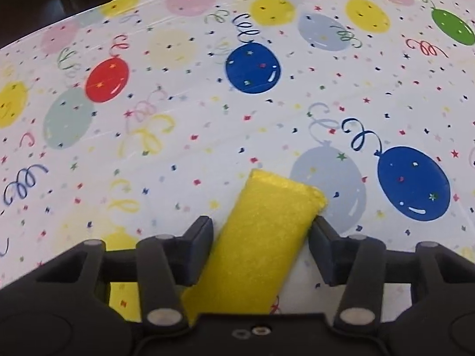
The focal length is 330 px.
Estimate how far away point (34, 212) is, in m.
0.167
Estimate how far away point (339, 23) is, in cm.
24.9
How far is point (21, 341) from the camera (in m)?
0.040
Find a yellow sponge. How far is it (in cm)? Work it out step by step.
Pixel: (263, 235)
Edges: (220, 235), (287, 273)
Span in pixels = √((287 − 220)² + (273 − 235)²) = 77 px
True span ≈ 3.3 cm
Depth = focal length × true span / span in pixels = 330 × 3.3 / 77 = 14.1 cm
